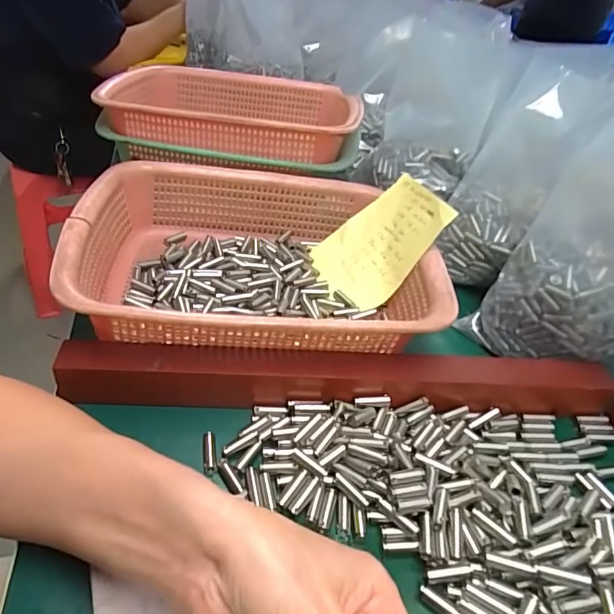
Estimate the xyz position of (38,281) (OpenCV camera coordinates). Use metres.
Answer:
(-0.780, -0.077, 1.279)

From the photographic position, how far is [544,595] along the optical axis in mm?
270

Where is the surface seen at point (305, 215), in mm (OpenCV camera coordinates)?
(-2, -100, 492)

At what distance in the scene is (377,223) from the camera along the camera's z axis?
0.465 m

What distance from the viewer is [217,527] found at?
20.4 centimetres

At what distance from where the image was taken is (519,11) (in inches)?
55.60

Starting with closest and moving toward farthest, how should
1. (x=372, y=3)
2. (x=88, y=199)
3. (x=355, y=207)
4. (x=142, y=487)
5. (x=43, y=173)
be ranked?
1. (x=142, y=487)
2. (x=88, y=199)
3. (x=355, y=207)
4. (x=372, y=3)
5. (x=43, y=173)

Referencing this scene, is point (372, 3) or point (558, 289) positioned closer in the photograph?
point (558, 289)

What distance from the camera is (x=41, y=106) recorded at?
0.944 metres

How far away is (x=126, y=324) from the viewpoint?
0.310m

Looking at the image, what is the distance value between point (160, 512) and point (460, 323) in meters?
0.320

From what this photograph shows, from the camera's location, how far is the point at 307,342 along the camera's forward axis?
1.128 feet

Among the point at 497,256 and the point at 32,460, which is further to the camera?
the point at 497,256

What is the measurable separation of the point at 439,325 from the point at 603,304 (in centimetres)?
12.1

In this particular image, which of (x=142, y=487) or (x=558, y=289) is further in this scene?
(x=558, y=289)

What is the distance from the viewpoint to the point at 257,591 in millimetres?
191

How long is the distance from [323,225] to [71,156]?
83.8 cm

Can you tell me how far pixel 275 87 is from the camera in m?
0.617

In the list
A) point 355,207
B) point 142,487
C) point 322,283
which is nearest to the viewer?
point 142,487

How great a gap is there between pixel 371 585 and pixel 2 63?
1.156 m

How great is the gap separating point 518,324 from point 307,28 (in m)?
0.628

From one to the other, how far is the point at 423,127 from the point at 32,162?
100.8 cm

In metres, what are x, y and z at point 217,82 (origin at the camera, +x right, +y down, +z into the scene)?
(-0.124, -0.312, 0.609)
